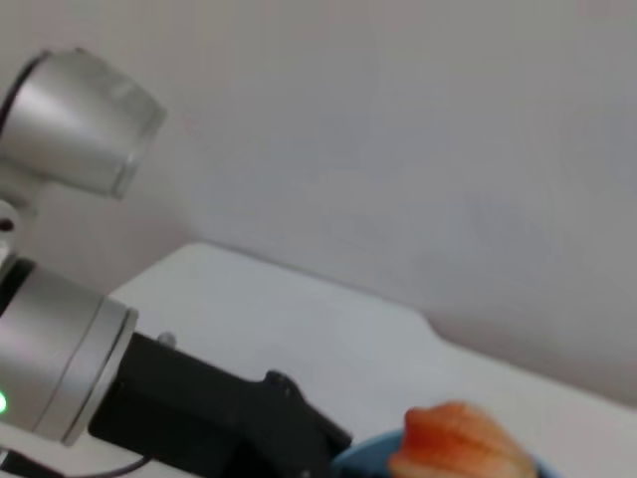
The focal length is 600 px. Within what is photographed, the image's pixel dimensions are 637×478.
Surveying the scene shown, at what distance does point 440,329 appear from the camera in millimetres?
620

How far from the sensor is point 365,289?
0.659 metres
